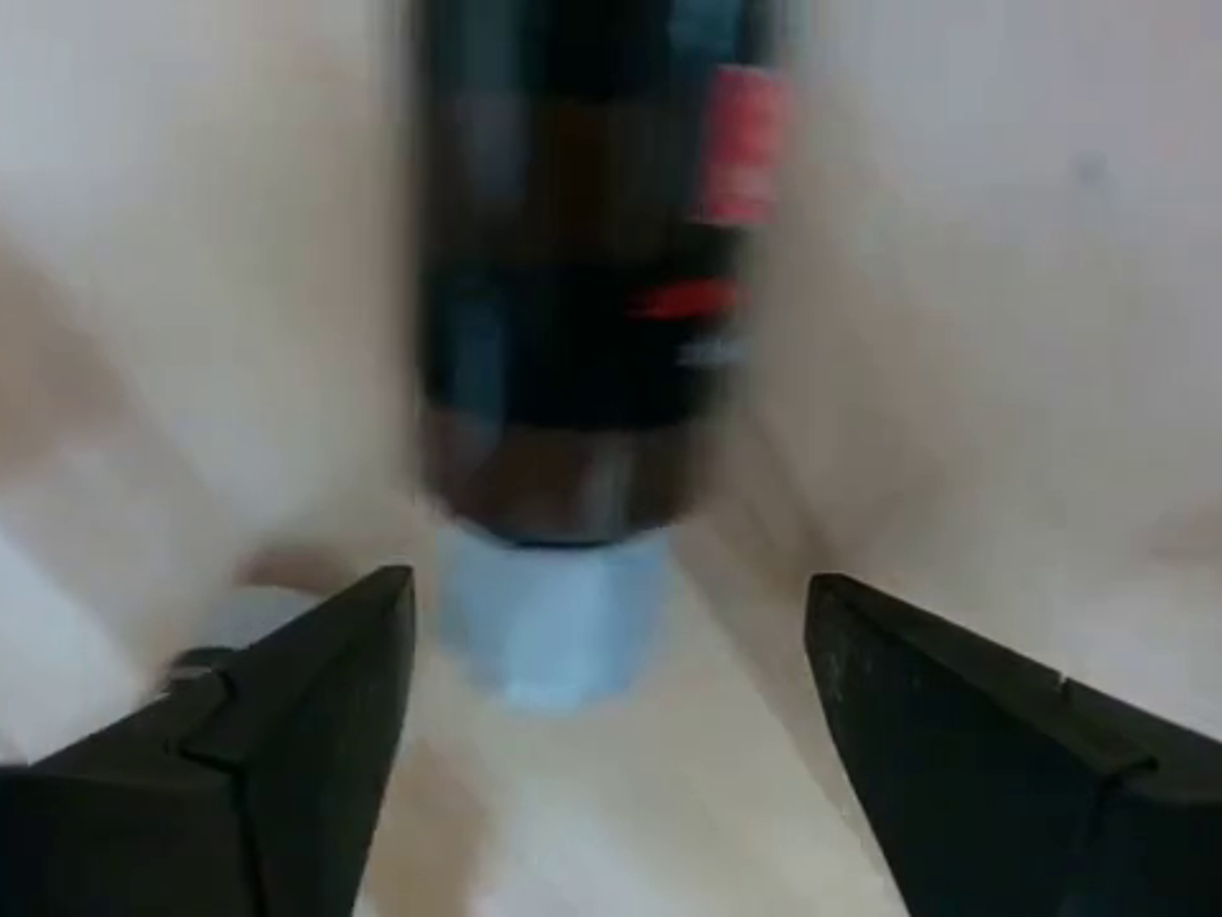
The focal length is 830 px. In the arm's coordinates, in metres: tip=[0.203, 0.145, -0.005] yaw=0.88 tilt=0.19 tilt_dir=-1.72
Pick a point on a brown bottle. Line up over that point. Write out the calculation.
Brown bottle: pixel (602, 103)
Going straight down, the gripper lands at: (623, 606)
Gap right in the picture ~ -0.003 m
Gap up in the picture ~ 0.061 m
Picture right, in the arm's axes = (cos(yaw), sin(yaw)) = (cos(0.88), sin(0.88)) = (0.637, 0.771)
Picture up, in the arm's axes = (-sin(yaw), cos(yaw)) = (-0.771, 0.637)
Move = gap right * picture right + gap up * picture up = -0.003 * (0.637, 0.771) + 0.061 * (-0.771, 0.637) = (-0.049, 0.037) m
New position = tip + move = (0.203, 0.145) + (-0.049, 0.037) = (0.154, 0.182) m
Distance to move = sqrt((-0.049)**2 + 0.037**2) = 0.061 m
Lined up to begin with (within 0.02 m)? 0.061 >= 0.02, so no
